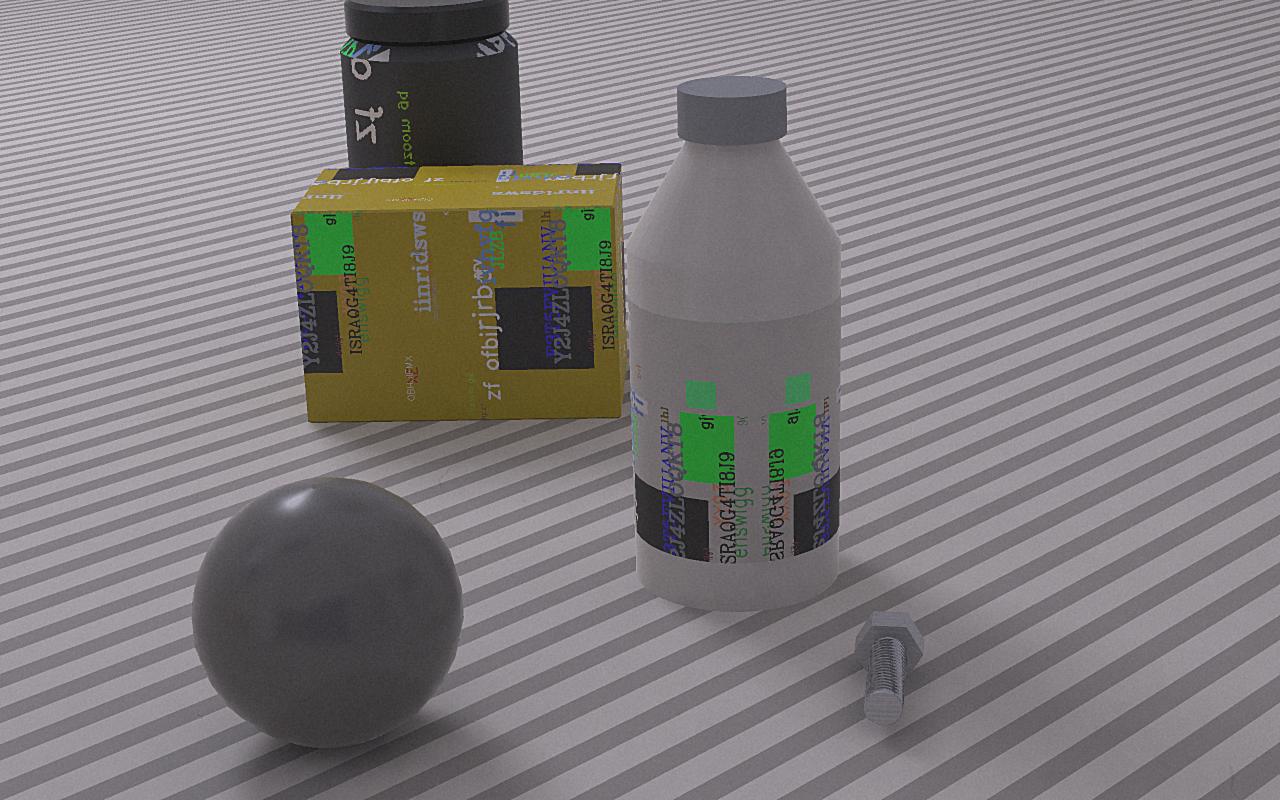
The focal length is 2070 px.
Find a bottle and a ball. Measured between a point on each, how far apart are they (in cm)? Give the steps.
Bottle: at (735, 363), depth ≈ 56.0 cm
Ball: at (327, 612), depth ≈ 48.2 cm
Offset across the image ≈ 11.5 cm
Depth offset = 56.0 - 48.2 = 7.8 cm
Total distance = √(offset across the image² + depth offset²) = √(11.5² + 7.8²) = 13.9 cm
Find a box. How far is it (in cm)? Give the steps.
Position in the image: (462, 293)
Opposite edges: (456, 166), (461, 420)
Apparent size = √((461 - 456)² + (420 - 166)²) = 254 px
True size ≈ 9.6 cm
Depth = focal length × true size / apparent size = 2070 × 9.6 / 254 = 78.2 cm
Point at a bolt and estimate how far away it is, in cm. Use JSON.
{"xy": [887, 662], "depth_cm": 52.6}
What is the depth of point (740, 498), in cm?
57.3
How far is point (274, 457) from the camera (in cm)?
70.9
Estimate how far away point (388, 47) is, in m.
0.785
